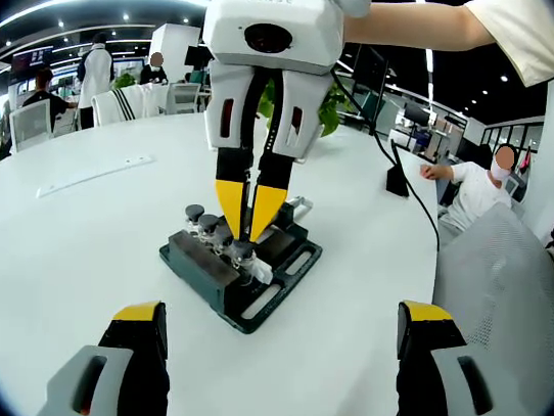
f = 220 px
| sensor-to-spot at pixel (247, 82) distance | 127 mm |
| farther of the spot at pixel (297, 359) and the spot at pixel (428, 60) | the spot at pixel (428, 60) |
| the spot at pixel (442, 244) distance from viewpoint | 795 mm |
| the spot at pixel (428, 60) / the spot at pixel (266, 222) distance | 5335 mm |
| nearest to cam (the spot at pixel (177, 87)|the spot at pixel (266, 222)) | the spot at pixel (266, 222) |
